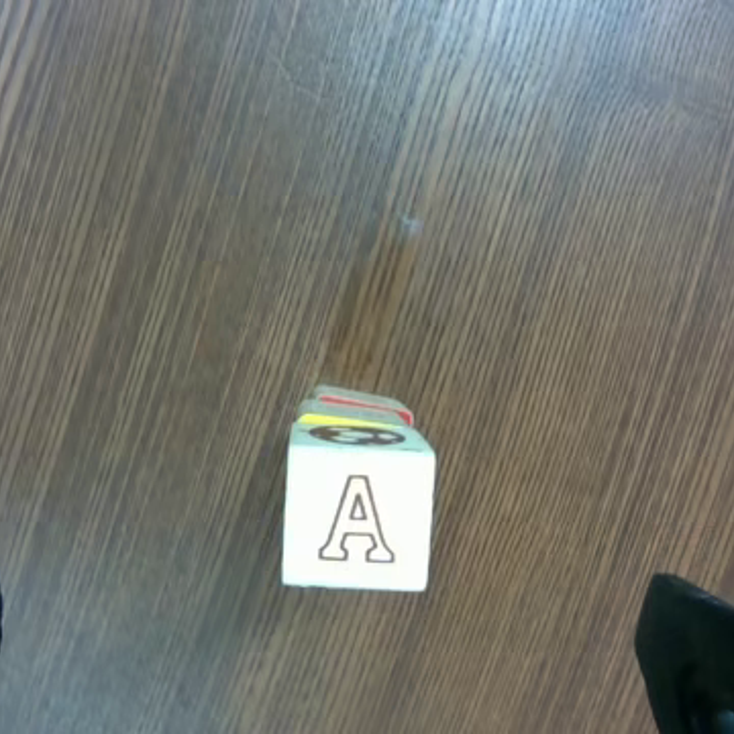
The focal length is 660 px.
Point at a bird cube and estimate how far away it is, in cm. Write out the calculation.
Position in the image: (359, 467)
Edges: (285, 493), (432, 503)
Span in pixels = sqrt((432 - 285)^2 + (503 - 493)^2) = 147 px
Real span ≈ 3.1 cm
Depth = focal length * real span / span in pixels = 660 * 3.1 / 147 = 13.9 cm
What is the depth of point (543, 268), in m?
0.221
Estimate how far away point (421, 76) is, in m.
0.215
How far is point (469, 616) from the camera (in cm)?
23.1
